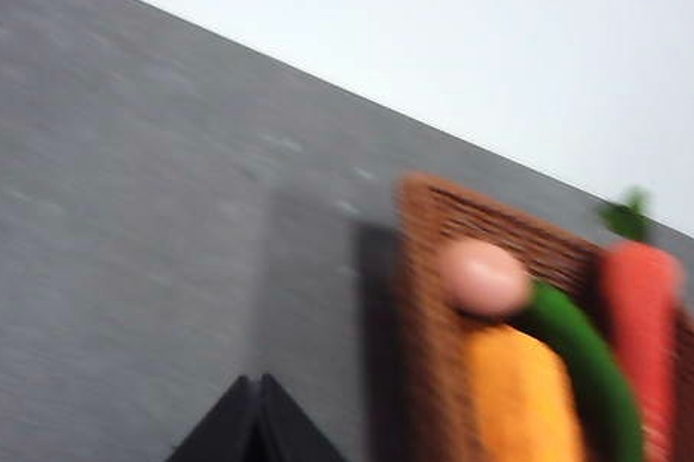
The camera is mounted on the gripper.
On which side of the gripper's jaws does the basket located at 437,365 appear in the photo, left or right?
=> Right.
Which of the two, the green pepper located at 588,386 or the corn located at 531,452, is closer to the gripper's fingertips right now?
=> The corn.
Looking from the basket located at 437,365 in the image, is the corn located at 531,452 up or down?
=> Down.
